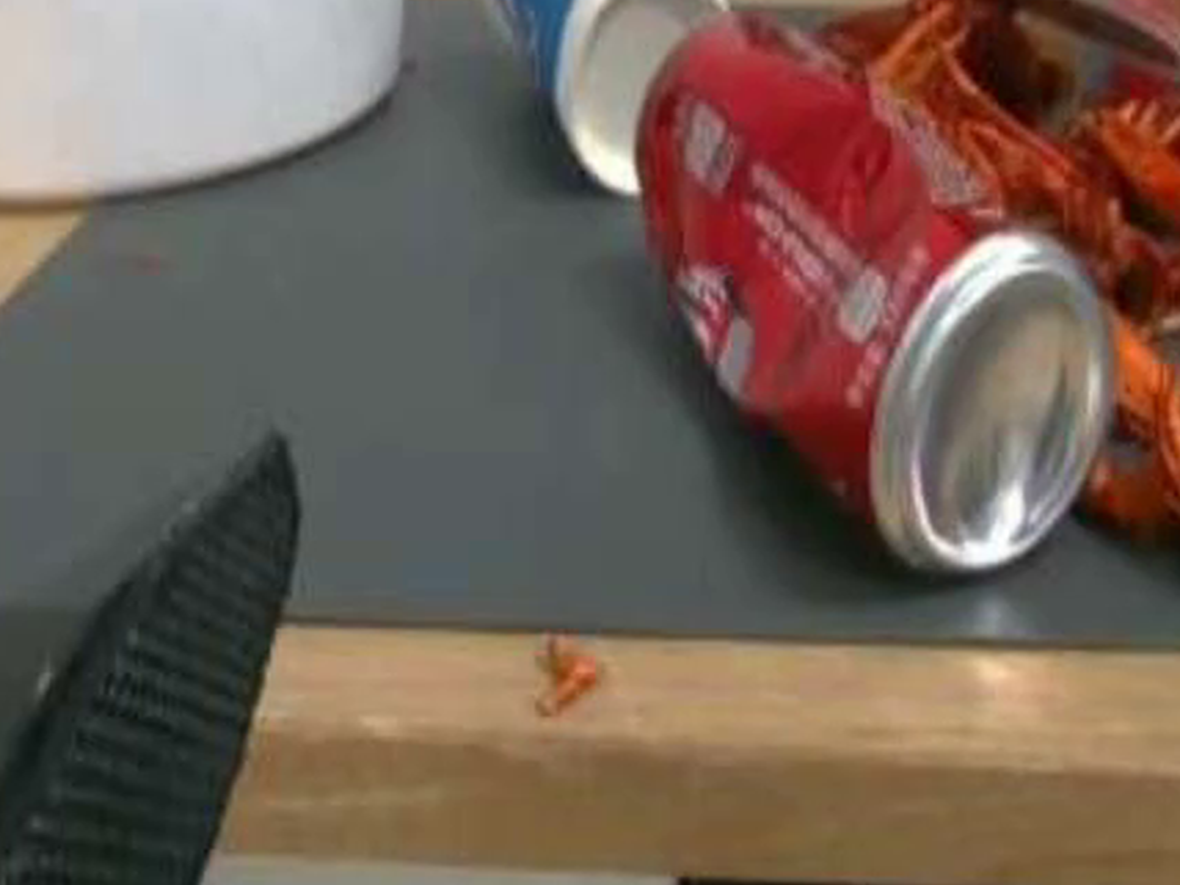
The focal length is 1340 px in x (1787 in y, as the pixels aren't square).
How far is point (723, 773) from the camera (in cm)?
23.3
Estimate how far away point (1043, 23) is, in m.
0.44
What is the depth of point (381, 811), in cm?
23.8
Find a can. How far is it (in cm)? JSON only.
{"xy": [922, 343], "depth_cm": 24.5}
